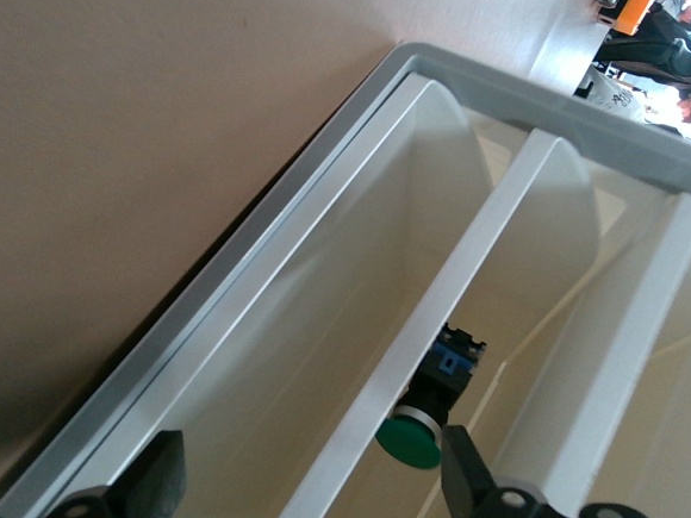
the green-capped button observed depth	22.1 centimetres
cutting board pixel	not in view
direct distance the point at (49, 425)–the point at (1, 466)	1.7 centimetres
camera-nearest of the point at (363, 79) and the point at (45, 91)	the point at (45, 91)
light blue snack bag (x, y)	not in the image
